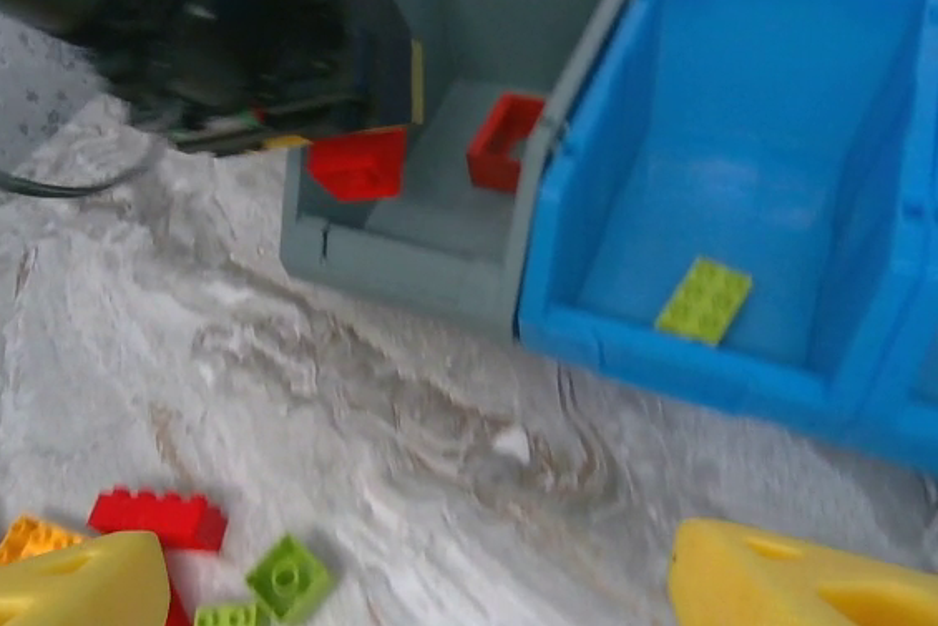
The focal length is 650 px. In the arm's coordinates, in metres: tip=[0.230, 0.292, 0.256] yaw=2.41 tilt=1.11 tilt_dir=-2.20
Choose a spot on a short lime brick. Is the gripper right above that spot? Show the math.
Short lime brick: pixel (291, 580)
Going straight down, the gripper lands: below the picture
Gap right in the picture ≈ -0.107 m
Gap up in the picture ≈ 0.061 m
Picture right, in the arm's axes = (cos(yaw), sin(yaw)) = (cos(2.41), sin(2.41)) = (-0.744, 0.668)
Picture up, in the arm's axes = (-sin(yaw), cos(yaw)) = (-0.668, -0.744)
Move = gap right × picture right + gap up × picture up = -0.107 × (-0.744, 0.668) + 0.061 × (-0.668, -0.744) = (0.039, -0.117) m
Goal = tip + move = (0.230, 0.292) + (0.039, -0.117) = (0.269, 0.175) m
Distance to move = √(0.039² + (-0.117)²) = 0.123 m
Lined up (within 0.02 m)? 0.123 ≥ 0.02, so no
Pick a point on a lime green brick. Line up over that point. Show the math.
Lime green brick: pixel (711, 294)
Going straight down, the gripper lands: below the picture
Gap right in the picture ≈ 0.124 m
Gap up in the picture ≈ 0.192 m
Picture right, in the arm's axes = (cos(yaw), sin(yaw)) = (cos(2.41), sin(2.41)) = (-0.744, 0.668)
Picture up, in the arm's axes = (-sin(yaw), cos(yaw)) = (-0.668, -0.744)
Move = gap right × picture right + gap up × picture up = 0.124 × (-0.744, 0.668) + 0.192 × (-0.668, -0.744) = (-0.221, -0.060) m
Goal = tip + move = (0.230, 0.292) + (-0.221, -0.060) = (0.009, 0.232) m
Distance to move = √((-0.221)² + (-0.060)²) = 0.229 m
Lined up already (within 0.02 m)? 0.229 ≥ 0.02, so no
